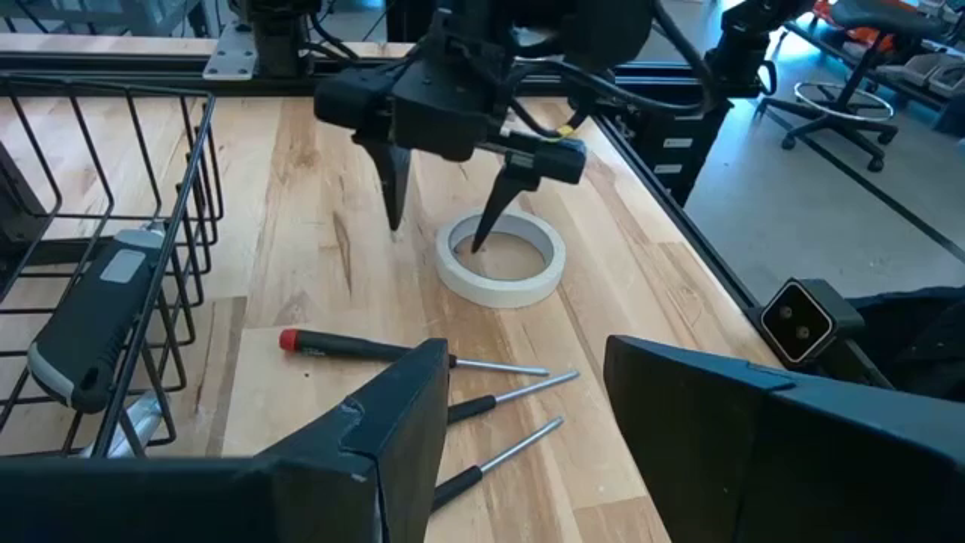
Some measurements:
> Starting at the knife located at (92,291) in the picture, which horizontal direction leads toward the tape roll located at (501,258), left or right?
right
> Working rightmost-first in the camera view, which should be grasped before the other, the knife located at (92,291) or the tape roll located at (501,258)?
the tape roll
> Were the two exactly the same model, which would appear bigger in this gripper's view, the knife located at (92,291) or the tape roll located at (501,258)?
the knife
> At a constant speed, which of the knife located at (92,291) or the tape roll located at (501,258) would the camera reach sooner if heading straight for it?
the knife
